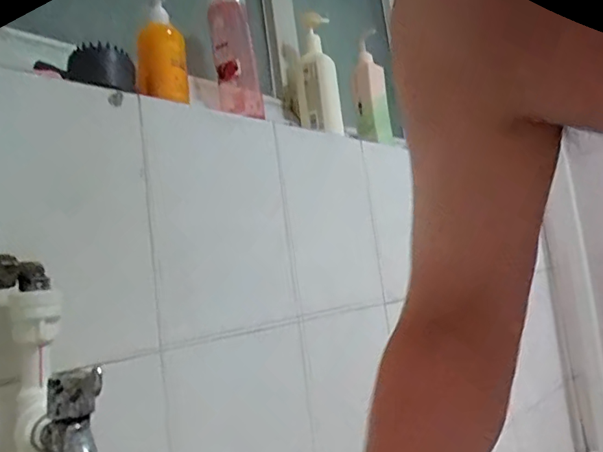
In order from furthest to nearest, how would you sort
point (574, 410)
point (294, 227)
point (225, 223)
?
point (574, 410) → point (294, 227) → point (225, 223)

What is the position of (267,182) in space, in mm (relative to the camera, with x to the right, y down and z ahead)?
(-46, -60, 682)

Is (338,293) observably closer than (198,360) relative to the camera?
No

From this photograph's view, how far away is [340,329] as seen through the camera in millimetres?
720

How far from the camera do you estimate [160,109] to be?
1.923 feet

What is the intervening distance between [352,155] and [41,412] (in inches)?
24.55

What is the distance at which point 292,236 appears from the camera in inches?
27.00

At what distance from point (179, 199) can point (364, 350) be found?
36.3cm

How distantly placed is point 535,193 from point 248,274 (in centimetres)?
38.9

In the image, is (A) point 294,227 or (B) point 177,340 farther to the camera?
(A) point 294,227

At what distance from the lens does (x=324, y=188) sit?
2.550 ft

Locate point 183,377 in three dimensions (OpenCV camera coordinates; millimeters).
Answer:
(-128, 165, 545)

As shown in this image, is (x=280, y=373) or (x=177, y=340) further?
(x=280, y=373)

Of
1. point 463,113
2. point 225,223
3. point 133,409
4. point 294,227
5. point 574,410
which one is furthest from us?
point 574,410

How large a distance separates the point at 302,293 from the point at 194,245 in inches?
6.87

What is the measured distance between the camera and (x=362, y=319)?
0.756 metres

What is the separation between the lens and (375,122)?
38.58 inches

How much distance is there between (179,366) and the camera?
53.9cm

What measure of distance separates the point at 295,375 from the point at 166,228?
0.259 metres

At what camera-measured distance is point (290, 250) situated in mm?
676

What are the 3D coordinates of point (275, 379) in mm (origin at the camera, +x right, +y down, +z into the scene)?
(-33, 193, 632)

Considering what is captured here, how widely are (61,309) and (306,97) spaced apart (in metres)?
0.566

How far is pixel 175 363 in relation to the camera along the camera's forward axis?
0.533 metres
